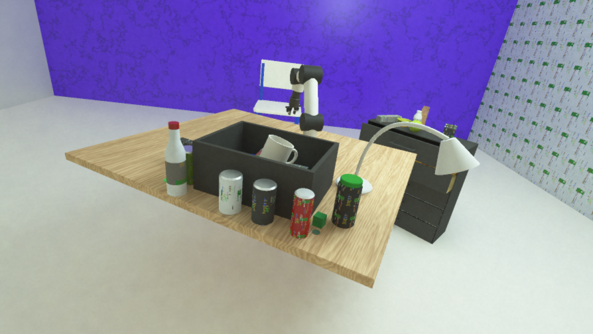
If you measured straight from the spot at pixel column 424, row 161 to the can located at column 263, row 202 with a ruler, what would you get?
1261mm.

I want to know how far the can located at column 263, row 202 is from the camera.
821mm.

how far away is the bottle located at column 175, row 163 from the camera in this shot
902mm.

4000mm — is the spot at pixel column 354, row 144 closer than that to the camera?
Yes.

Quick one: depth of the spot at pixel column 257, row 206?
831mm.

camera to the spot at pixel column 195, row 333 distance pls
1193mm.

